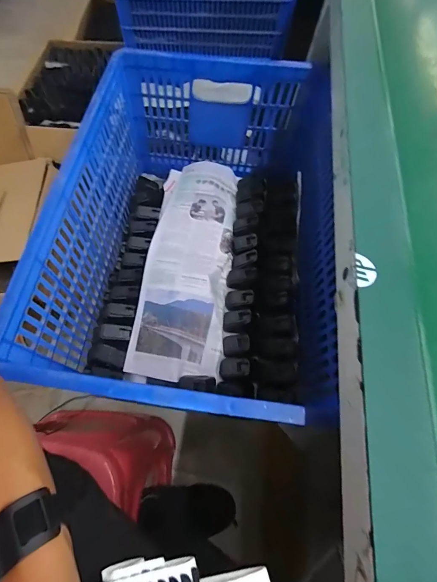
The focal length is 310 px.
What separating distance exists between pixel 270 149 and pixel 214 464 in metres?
0.880

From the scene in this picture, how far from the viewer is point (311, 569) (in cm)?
78.3

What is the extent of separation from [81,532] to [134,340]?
0.363 metres

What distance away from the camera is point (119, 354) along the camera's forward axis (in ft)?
2.052

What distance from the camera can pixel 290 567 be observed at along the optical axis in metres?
0.792

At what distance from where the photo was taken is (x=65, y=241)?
1.624 feet

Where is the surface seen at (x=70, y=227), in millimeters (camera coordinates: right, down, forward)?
(-256, -110, 506)

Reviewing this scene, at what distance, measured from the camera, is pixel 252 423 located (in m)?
0.995

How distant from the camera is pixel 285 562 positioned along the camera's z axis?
80.1cm

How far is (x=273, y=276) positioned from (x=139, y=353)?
1.040 feet

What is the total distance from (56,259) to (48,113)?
3.072ft

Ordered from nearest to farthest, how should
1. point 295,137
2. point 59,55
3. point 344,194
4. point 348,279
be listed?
1. point 348,279
2. point 344,194
3. point 295,137
4. point 59,55

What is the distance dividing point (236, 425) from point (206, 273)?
21.96 inches

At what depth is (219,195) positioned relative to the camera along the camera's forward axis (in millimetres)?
745

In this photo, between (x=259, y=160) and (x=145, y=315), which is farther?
(x=259, y=160)

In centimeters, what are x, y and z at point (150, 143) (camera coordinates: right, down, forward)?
(-18.8, -40.5, 80.4)

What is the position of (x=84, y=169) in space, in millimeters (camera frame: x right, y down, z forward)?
(-240, -217, 517)

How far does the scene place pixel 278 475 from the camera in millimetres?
920

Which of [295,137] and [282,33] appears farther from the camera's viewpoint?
[282,33]

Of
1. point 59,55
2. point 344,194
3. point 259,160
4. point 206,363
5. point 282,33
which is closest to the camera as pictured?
point 344,194

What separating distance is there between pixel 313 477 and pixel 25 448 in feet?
2.708

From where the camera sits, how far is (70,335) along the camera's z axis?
0.564 metres

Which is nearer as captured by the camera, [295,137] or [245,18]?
[295,137]
